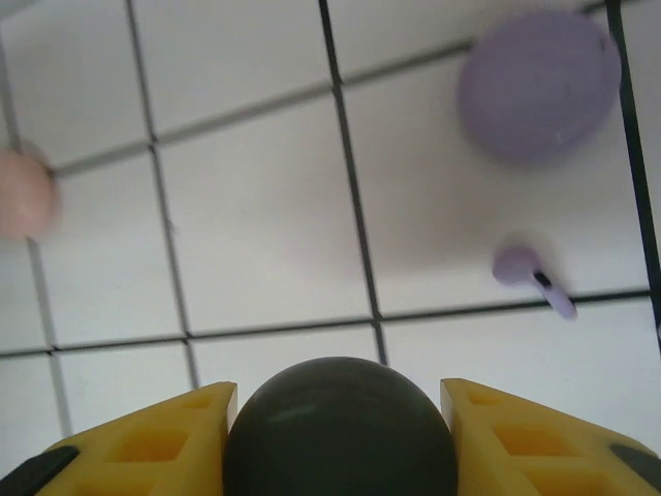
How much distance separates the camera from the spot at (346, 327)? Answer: 7.0 in
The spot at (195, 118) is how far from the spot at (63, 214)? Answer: 4.0 in
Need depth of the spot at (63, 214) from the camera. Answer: 9.0 in
